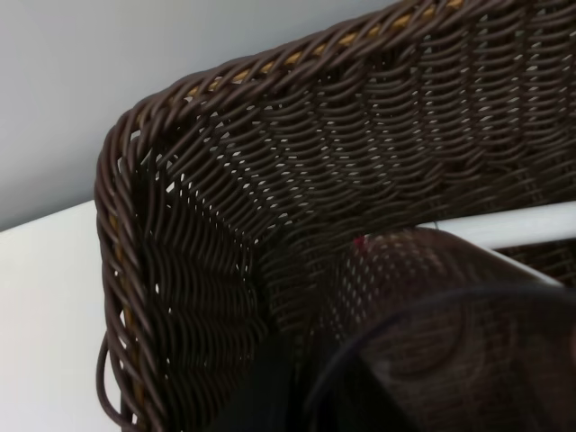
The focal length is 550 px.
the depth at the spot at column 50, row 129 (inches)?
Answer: 13.1 in.
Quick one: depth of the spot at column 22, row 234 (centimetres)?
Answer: 31.1 cm.
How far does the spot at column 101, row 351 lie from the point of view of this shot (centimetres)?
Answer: 28.1 cm.
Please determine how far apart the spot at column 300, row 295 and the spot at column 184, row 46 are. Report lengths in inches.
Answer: 6.1 in.
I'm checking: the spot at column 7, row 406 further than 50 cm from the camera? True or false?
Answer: False.
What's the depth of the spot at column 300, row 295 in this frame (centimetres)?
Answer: 28.1 cm.
